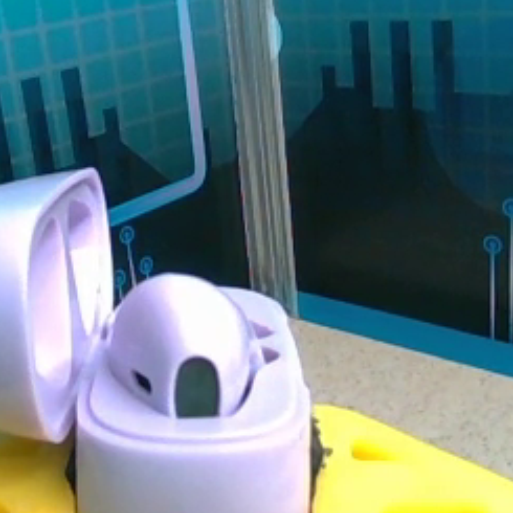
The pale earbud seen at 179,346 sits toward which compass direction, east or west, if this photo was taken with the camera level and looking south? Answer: east
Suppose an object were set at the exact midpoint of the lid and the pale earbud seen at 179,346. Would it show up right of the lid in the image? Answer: yes
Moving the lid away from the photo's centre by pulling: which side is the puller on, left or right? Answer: left
